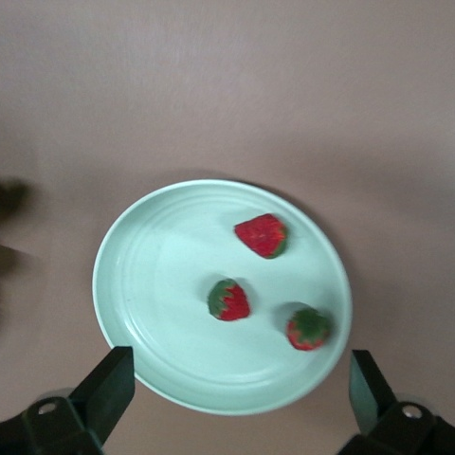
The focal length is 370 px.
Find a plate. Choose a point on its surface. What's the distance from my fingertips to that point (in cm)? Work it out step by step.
Where the fingertips would meet: pixel (242, 370), depth ≈ 16.4 cm
Plate: pixel (159, 275), depth ≈ 30.1 cm
Forward = object depth − fingertip depth = 30.1 − 16.4 = 13.7 cm
Right of the fingertips ≈ -7.6 cm
Down from the fingertips ≈ -2.6 cm
Total distance = √(forward² + right² + down²) = √(13.7² + (-7.6)² + (-2.6)²) = 15.9 cm
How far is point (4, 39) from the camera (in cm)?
26.2
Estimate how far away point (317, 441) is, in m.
0.340
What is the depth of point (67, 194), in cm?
29.3
